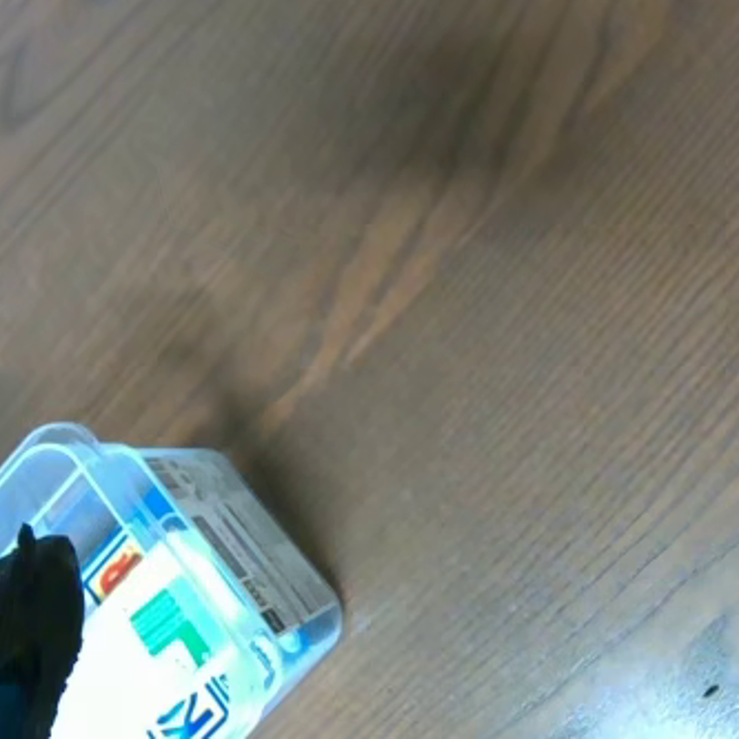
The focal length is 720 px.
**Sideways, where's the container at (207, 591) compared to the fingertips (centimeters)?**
8.7 centimeters to the left.

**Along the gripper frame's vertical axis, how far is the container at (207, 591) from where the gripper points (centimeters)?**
12.9 centimeters down.

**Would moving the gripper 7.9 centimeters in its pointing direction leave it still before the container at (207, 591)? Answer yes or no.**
yes

